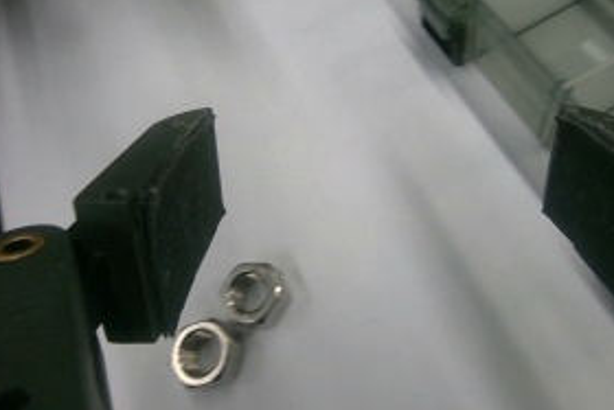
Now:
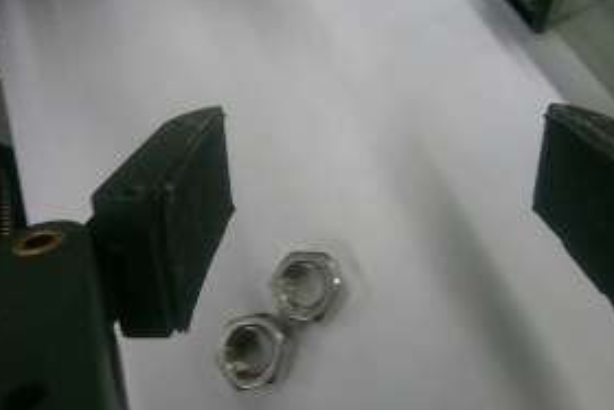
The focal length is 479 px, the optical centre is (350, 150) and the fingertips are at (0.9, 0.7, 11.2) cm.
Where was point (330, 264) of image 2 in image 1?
[273, 274]
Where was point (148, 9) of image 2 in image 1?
[122, 50]
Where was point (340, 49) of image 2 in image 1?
[291, 82]
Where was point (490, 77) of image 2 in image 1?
[419, 106]
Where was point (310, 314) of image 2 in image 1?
[254, 318]
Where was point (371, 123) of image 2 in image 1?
[317, 148]
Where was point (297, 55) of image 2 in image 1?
[252, 89]
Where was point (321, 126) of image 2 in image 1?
[272, 150]
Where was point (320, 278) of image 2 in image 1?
[264, 286]
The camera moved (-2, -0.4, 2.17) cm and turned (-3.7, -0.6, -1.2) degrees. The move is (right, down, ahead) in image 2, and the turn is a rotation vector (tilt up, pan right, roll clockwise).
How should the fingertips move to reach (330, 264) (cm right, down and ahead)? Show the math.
In image 1: (273, 274)
Lens distortion: small
With the camera's turn undone = (273, 274) rotated by (3.7, 0.6, 1.2) degrees = (277, 240)
Parallax in x = 277 − 330 = -53 px
Pixels from centre = 277 − 350 = -73 px
Depth = (focal length × move right − pixels from centre × move ahead) / parallax = (479 × (-2) − (-73) × 2.17) / (-53) = (-958 − (-158.41)) / (-53) = -799.59 / (-53) = 15.1 cm
Right of the camera = (x − centre x) × depth / focal length = (330 − 350) × 15.1 / 479 = -0.6 cm
Down from the camera = (y − centre y) × depth / focal length = (264 − 150) × 15.1 / 479 = 3.6 cm
Offset = (right, down, depth) − fingertips = (-0.6, 3.6, 15.1) − (0.9, 0.7, 11.2) = (-1.5, 2.9, 3.9) cm
If I closed now, would that point be between the fingertips? no
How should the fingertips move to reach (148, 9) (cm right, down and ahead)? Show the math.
In image 1: (122, 50)
Lens distortion: small
With the camera's turn undone = (122, 50) rotated by (3.7, 0.6, 1.2) degrees = (127, 13)
Parallax in x = 127 − 148 = -21 px
Pixels from centre = 127 − 350 = -223 px
Depth = (focal length × move right − pixels from centre × move ahead) / parallax = (479 × (-2) − (-223) × 2.17) / (-21) = (-958 − (-483.91)) / (-21) = -474.09 / (-21) = 22.6 cm
Right of the camera = (x − centre x) × depth / focal length = (148 − 350) × 22.6 / 479 = -9.5 cm
Down from the camera = (y − centre y) × depth / focal length = (9 − 150) × 22.6 / 479 = -6.7 cm
Offset = (right, down, depth) − fingertips = (-9.5, -6.7, 22.6) − (0.9, 0.7, 11.2) = (-10.4, -7.4, 11.4) cm
If I closed now, would that point be between the fingertips? no
